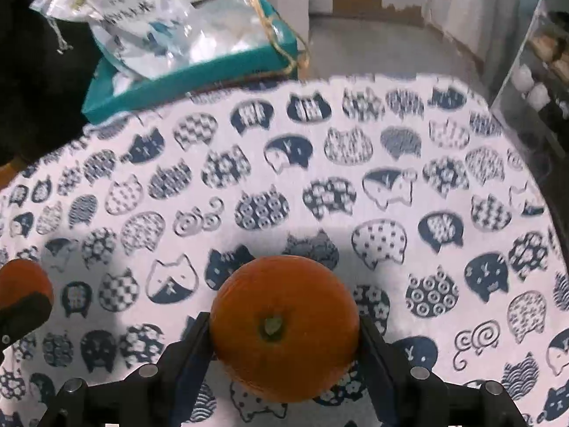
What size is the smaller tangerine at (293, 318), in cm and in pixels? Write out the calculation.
Physical size ~ 5.8 cm
Edge pixels: (234, 378), (336, 276)
Size in the image = sqrt((336 - 234)**2 + (378 - 276)**2) = 144 px
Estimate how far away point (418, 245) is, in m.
0.180
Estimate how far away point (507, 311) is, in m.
0.145
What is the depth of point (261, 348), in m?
0.091
